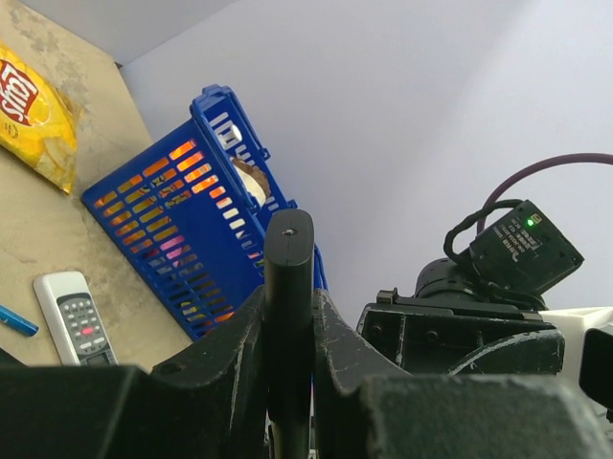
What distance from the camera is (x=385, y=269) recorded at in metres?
0.797

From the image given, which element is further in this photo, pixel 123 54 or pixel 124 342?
pixel 123 54

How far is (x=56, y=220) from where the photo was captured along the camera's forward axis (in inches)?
16.90

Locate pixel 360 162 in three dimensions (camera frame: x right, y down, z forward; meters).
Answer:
(0.100, -0.148, 0.782)

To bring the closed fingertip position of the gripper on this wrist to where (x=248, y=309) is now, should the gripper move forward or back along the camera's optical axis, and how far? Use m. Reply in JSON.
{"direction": "back", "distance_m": 0.033}

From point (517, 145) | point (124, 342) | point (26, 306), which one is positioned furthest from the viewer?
point (517, 145)

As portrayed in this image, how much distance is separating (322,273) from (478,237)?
0.502 m

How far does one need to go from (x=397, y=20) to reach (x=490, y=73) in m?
0.216

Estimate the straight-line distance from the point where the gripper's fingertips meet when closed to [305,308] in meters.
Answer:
0.046

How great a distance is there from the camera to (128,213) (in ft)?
1.601

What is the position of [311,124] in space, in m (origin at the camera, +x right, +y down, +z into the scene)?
(-0.002, -0.227, 0.786)

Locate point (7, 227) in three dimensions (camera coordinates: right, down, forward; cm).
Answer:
(-30.4, -0.5, 36.7)

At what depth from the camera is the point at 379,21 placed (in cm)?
75.1

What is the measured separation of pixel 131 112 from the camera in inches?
28.87

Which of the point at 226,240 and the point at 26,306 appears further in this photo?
the point at 226,240

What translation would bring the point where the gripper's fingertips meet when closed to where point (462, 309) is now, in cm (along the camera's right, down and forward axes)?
(9.2, 1.9, 6.0)

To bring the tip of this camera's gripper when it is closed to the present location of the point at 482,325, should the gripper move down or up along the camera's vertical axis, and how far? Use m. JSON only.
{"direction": "down", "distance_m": 0.024}

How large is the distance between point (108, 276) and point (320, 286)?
369 mm

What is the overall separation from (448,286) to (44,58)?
25.00 inches

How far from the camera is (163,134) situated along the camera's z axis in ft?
2.661

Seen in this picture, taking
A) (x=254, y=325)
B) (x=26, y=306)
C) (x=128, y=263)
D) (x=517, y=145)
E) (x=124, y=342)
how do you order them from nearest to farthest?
(x=254, y=325), (x=26, y=306), (x=124, y=342), (x=128, y=263), (x=517, y=145)

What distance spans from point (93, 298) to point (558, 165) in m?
0.838

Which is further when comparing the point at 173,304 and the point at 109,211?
the point at 173,304

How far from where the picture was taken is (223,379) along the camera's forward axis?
67 mm

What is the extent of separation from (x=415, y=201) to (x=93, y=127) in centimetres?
60.1

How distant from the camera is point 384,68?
758 mm

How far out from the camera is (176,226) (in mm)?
494
